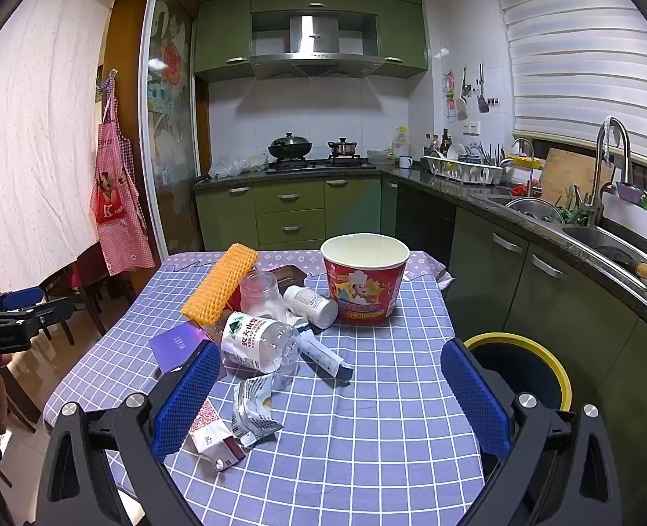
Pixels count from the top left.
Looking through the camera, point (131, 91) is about 83.6 cm away.
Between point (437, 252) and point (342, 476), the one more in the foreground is point (342, 476).
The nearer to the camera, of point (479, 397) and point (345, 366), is point (479, 397).
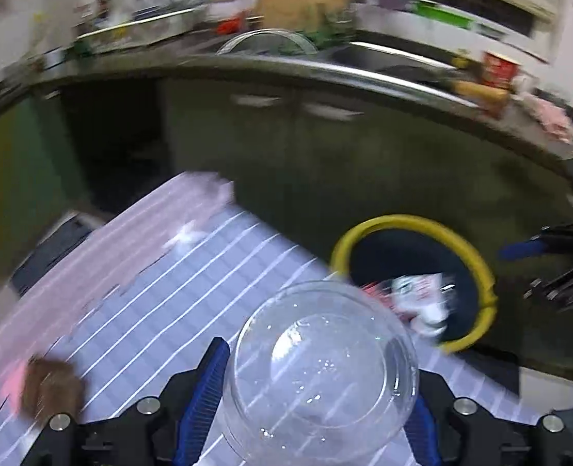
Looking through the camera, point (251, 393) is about 8.3 cm away.
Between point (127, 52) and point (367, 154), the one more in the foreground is point (367, 154).
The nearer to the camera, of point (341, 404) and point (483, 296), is point (341, 404).
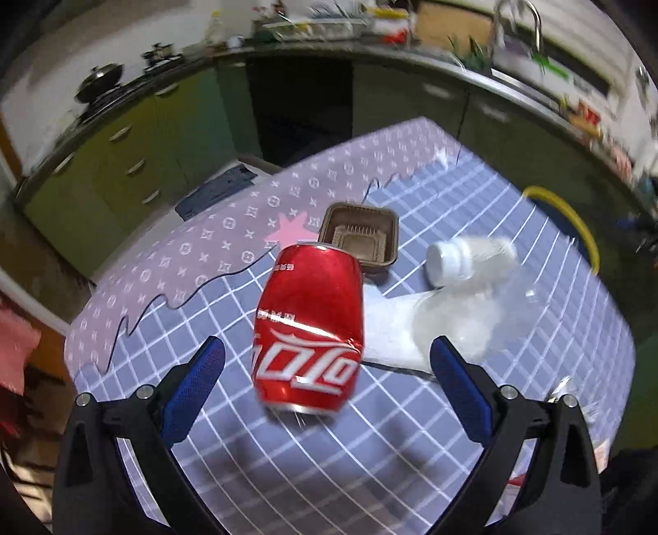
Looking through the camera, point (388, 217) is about 23.5 cm away.
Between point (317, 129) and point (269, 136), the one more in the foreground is point (317, 129).
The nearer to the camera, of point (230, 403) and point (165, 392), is point (165, 392).
